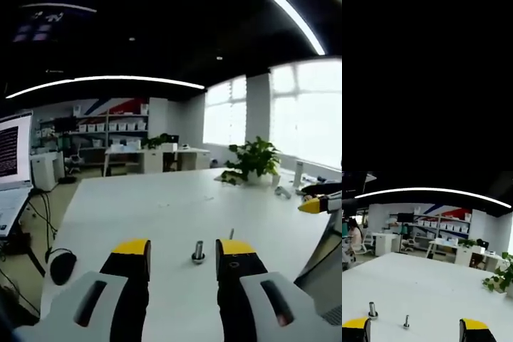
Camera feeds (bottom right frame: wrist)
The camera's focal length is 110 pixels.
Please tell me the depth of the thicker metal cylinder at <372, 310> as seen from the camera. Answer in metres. Looks like 0.30 meters.
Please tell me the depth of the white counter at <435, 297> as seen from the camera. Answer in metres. Looks like 0.52 meters.
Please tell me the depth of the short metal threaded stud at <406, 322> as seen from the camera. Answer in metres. Looks like 0.30 meters.
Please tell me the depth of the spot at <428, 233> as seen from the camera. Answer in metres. Looks like 5.52 meters.
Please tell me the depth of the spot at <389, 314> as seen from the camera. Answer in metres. Looks like 0.35 meters.
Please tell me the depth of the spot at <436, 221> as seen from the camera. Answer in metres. Looks like 5.43 meters.
